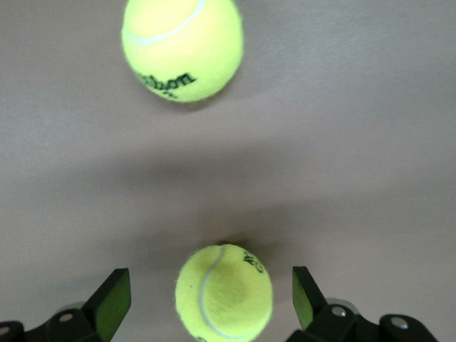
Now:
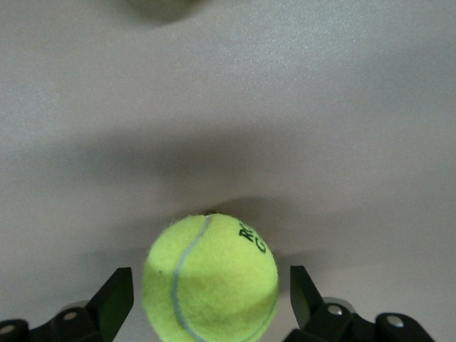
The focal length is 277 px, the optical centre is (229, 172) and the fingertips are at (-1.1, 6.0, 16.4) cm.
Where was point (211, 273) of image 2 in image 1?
[225, 287]
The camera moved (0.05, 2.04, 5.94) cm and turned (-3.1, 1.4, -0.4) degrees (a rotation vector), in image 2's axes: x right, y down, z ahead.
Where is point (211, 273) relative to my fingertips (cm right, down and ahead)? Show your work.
Match in image 1: (225, 287)
Lens distortion: small
Corrected for the turn = (225, 287) rotated by (3.1, -1.4, 0.4) degrees = (218, 270)
Disparity in x = 218 − 211 = 7 px, too small to triangulate
Depth by eye ≈ 11.6 cm
Right of the camera = (x − centre x) × depth / focal length = (211 − 229) × 11.6 / 277 = -0.8 cm
Down from the camera = (y − centre y) × depth / focal length = (273 − 172) × 11.6 / 277 = 4.2 cm
From the fingertips = (right, down, depth) − fingertips = (-0.8, 4.2, 11.6) − (-1.1, 6.0, 16.4) = (0.3, -1.8, -4.8) cm
Would the fingertips close on that exact spot? no
